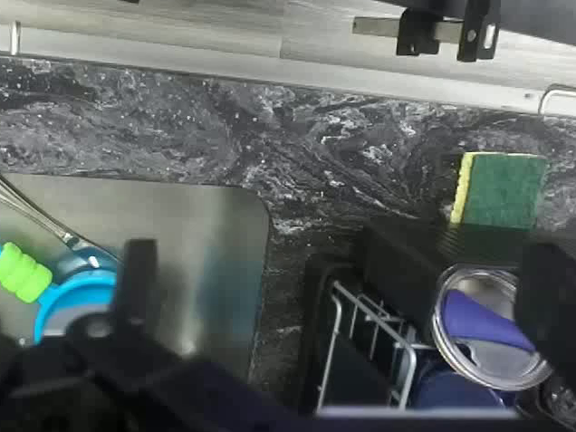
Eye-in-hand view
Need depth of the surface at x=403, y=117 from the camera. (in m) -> The surface at x=403, y=117 is at a depth of 0.581 m.
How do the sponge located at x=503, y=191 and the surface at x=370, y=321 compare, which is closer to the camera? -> Comparing the sponge located at x=503, y=191 with the surface at x=370, y=321, the nearer to the camera is the surface at x=370, y=321.
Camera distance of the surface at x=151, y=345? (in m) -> The estimated depth of the surface at x=151, y=345 from the camera is 0.111 m.
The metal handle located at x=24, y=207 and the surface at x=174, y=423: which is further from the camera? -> Between the metal handle located at x=24, y=207 and the surface at x=174, y=423, the one lying at greater depth is the metal handle located at x=24, y=207.
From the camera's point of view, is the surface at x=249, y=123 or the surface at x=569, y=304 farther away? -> Of the surface at x=569, y=304 and the surface at x=249, y=123, the one farther from the camera is the surface at x=249, y=123.
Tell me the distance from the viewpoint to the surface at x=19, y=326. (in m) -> The depth of the surface at x=19, y=326 is 0.664 m.
